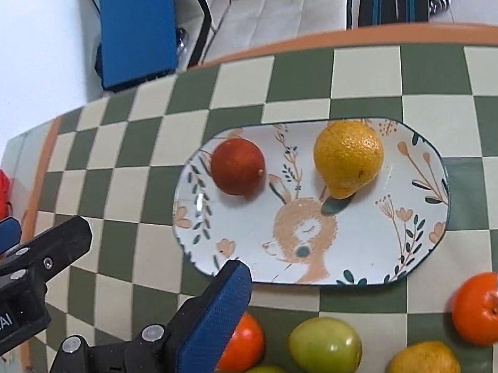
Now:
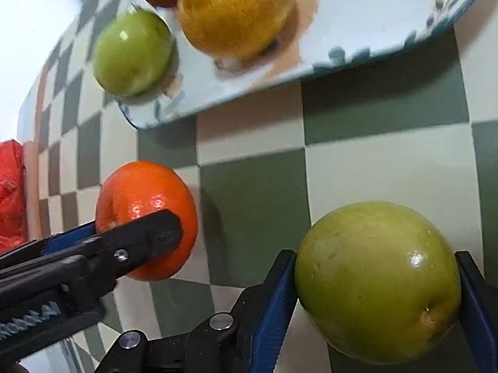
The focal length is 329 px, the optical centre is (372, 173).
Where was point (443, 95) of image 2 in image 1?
[395, 299]
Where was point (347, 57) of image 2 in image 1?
[354, 281]
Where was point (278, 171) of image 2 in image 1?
[301, 321]
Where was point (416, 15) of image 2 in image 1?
[390, 260]
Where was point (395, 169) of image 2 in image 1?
[367, 330]
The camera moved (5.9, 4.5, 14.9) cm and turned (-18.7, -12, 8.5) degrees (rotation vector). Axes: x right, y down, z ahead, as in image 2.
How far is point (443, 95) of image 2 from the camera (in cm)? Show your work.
Match in image 1: (395, 299)
Lens distortion: too large to triangulate
Depth ≈ 14.1 cm
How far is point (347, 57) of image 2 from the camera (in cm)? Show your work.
Match in image 1: (354, 281)
Lens distortion: too large to triangulate
Depth ≈ 12.5 cm
